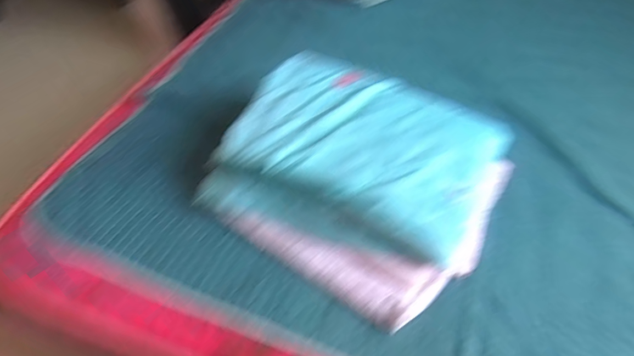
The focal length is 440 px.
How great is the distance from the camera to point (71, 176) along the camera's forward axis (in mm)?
965

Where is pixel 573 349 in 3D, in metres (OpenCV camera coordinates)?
(0.406, 0.272, 0.689)

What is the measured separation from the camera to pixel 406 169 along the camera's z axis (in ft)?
2.412

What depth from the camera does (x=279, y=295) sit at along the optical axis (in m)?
0.744

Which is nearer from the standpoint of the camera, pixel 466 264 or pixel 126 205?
pixel 466 264

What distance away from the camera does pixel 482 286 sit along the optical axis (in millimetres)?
750

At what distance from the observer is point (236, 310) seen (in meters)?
0.727

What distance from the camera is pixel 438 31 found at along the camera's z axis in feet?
4.738

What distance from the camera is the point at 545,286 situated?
757 mm

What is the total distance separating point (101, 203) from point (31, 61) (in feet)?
5.893

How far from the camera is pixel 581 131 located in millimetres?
1081

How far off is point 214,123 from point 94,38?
1.654 metres

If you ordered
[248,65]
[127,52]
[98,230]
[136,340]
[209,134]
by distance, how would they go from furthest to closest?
[127,52] → [248,65] → [209,134] → [98,230] → [136,340]

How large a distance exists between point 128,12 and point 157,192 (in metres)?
1.757

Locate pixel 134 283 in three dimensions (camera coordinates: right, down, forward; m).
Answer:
(-0.321, 0.186, 0.764)

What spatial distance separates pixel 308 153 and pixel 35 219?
1.909 ft

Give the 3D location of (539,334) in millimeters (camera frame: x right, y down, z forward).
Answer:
(358, 252, 702)

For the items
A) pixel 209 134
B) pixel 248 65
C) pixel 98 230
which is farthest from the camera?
pixel 248 65

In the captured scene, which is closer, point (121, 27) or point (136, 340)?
point (136, 340)

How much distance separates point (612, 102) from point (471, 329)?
85.6 cm

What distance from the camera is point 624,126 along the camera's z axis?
3.595 feet

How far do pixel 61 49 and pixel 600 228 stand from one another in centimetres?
246.2
